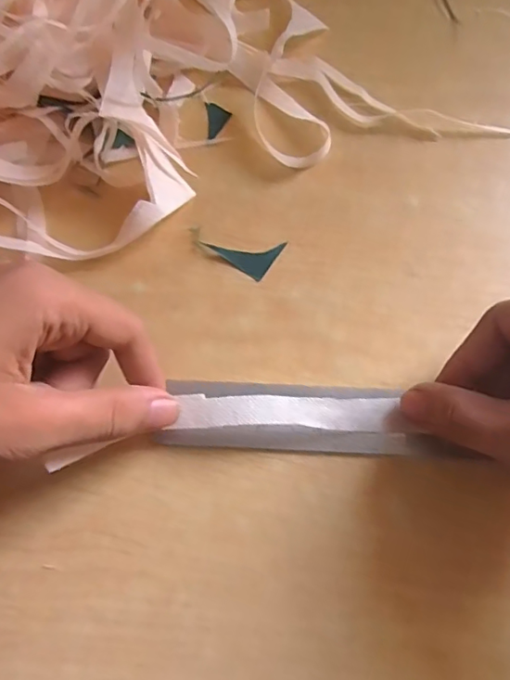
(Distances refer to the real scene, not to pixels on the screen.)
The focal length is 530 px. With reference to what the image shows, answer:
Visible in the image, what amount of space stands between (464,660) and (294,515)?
0.087m

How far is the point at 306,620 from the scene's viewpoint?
0.704 feet

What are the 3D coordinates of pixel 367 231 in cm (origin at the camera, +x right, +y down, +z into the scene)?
(5.5, -5.3, 26.3)

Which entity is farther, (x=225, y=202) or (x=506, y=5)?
(x=506, y=5)

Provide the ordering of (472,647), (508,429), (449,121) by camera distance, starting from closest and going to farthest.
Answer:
(508,429) → (472,647) → (449,121)

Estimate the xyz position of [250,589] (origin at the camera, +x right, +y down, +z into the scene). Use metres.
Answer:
(-0.002, 0.103, 0.217)

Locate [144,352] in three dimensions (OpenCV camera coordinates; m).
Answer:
(-0.044, 0.005, 0.215)

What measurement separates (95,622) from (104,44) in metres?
0.260

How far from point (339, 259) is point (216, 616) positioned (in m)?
0.168

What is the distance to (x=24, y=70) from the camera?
23.7cm

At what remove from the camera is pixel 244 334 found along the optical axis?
252mm

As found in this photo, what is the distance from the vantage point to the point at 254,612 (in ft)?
0.706

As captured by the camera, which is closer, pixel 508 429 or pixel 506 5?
pixel 508 429

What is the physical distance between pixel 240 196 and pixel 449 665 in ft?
0.749

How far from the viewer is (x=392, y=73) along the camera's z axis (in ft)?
0.964

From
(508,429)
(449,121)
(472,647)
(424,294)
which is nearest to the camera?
(508,429)

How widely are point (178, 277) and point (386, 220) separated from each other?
0.347 feet

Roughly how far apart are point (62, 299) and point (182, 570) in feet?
0.398

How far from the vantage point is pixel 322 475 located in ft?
0.758

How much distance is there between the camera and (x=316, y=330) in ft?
0.823

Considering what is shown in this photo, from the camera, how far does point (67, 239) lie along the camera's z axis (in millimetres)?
269

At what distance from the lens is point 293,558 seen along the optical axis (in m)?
0.221

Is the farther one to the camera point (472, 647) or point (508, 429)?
point (472, 647)
